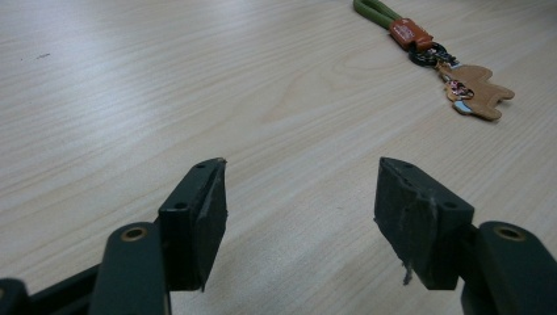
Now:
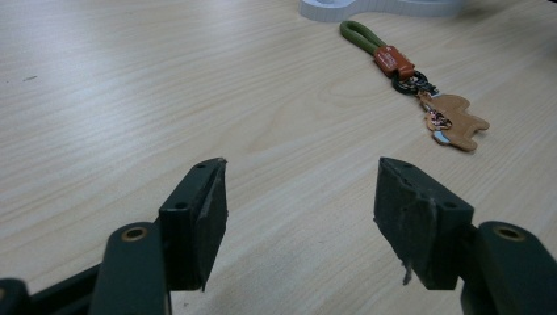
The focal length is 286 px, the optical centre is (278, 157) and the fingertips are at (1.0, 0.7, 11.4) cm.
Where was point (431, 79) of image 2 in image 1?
[451, 51]
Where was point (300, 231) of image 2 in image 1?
[317, 198]
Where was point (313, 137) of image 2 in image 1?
[329, 107]
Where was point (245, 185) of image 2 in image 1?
[260, 154]
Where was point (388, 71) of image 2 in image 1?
[404, 43]
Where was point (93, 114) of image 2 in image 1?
[106, 89]
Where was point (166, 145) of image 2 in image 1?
[178, 116]
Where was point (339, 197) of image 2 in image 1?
[357, 165]
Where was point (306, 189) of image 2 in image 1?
[323, 157]
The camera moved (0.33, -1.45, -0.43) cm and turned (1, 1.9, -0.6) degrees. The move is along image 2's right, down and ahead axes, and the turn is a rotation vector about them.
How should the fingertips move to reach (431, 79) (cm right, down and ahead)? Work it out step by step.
Same point in image 1: (451, 51)
Lens distortion: small
Without the rotation = (451, 51) rotated by (-1, -1.9, 0.6) degrees = (438, 60)
Shift in y = 60 - 79 = -19 px
Pixels from centre = 60 - 157 = -97 px
Depth = (focal length * move down - pixels from centre * move ahead) / shift = (286 * (-1.45) - (-97) * (-0.43)) / (-19) = (-414.7 - 41.71) / (-19) = -456.41 / (-19) = 24.0 cm
Right of the camera ≈ 12.9 cm
Down from the camera ≈ -6.7 cm
From the fingertips = (right, down, depth) - fingertips = (12.9, -6.7, 24.0) - (1.0, 0.7, 11.4) = (11.9, -7.4, 12.6) cm
Between the fingers? no
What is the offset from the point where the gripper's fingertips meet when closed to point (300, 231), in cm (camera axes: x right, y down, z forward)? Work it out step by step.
Same point in image 1: (317, 198)
Lens distortion: small
Without the rotation = (317, 198) rotated by (-1, -1.9, 0.6) degrees = (307, 203)
Shift in y = 203 - 231 = -28 px
Pixels from centre = 203 - 157 = 46 px
Depth = (focal length * move down - pixels from centre * move ahead) / shift = (286 * (-1.45) - 46 * (-0.43)) / (-28) = (-414.7 - (-19.78)) / (-28) = -394.92 / (-28) = 14.1 cm
Right of the camera = (x - centre x) * depth / focal length = (300 - 278) * 14.1 / 286 = 1.1 cm
Down from the camera = (y - centre y) * depth / focal length = (231 - 157) * 14.1 / 286 = 3.6 cm
From the fingertips = (right, down, depth) - fingertips = (1.1, 3.6, 14.1) - (1.0, 0.7, 11.4) = (0.1, 2.9, 2.7) cm
Between the fingers? no
